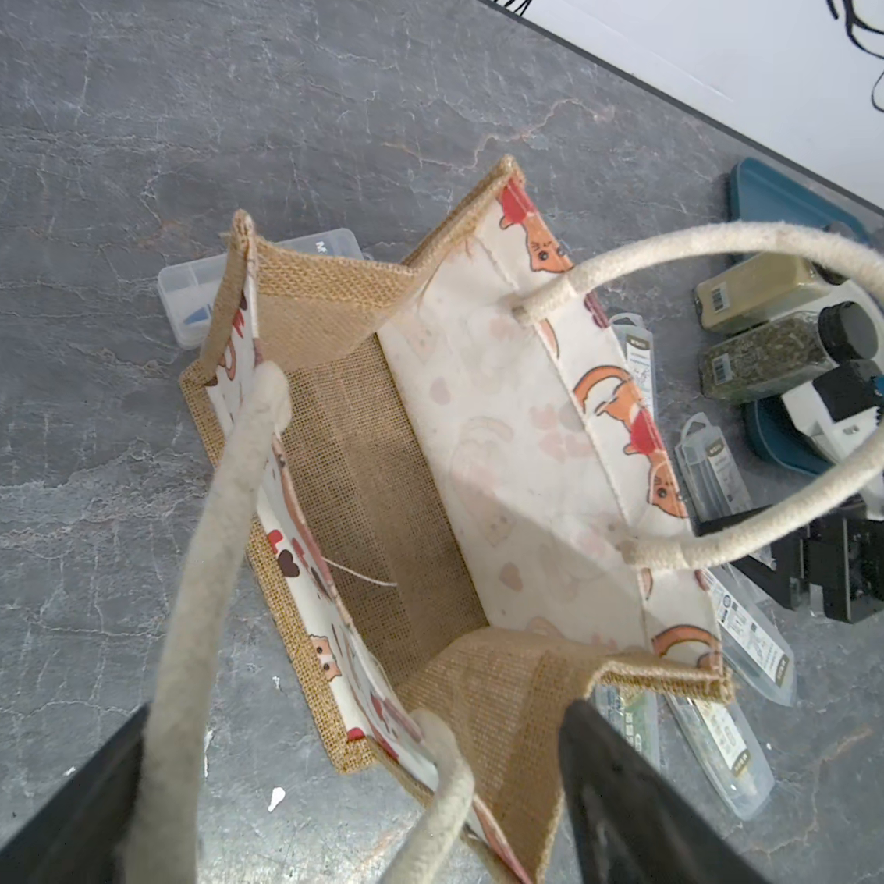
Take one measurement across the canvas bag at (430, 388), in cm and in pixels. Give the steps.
True size: about 21.4 cm
Edge pixels: (229, 248), (695, 573)
Size in the image = sqrt((695 - 229)^2 + (573 - 248)^2) = 568 px
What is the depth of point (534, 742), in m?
0.188
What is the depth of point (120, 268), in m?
0.294
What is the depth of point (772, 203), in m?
0.546
